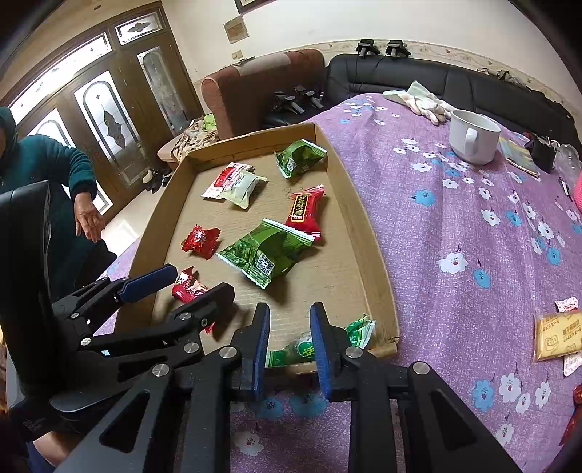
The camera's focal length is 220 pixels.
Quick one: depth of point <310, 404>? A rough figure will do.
11 centimetres
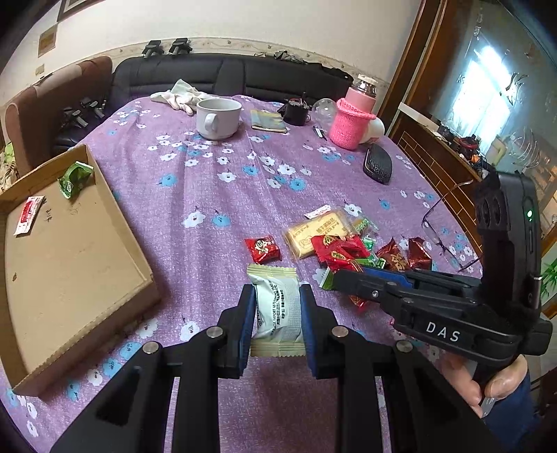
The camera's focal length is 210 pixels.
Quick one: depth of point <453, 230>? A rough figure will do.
36 centimetres
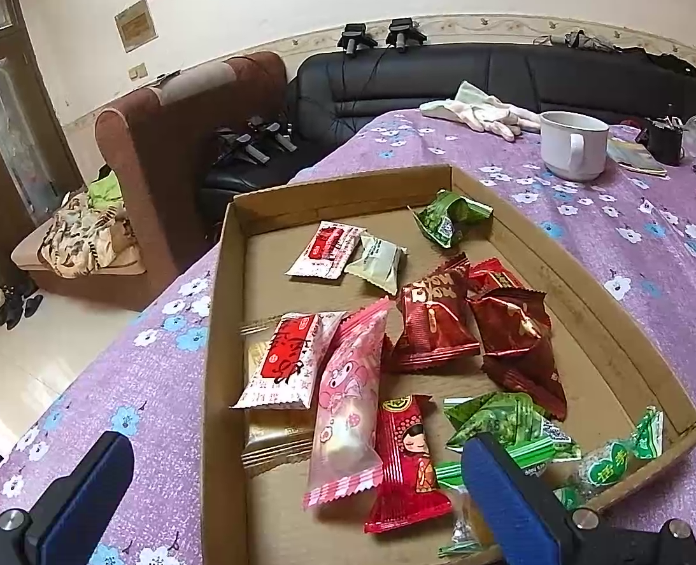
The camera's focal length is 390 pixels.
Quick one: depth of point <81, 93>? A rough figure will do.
221 centimetres
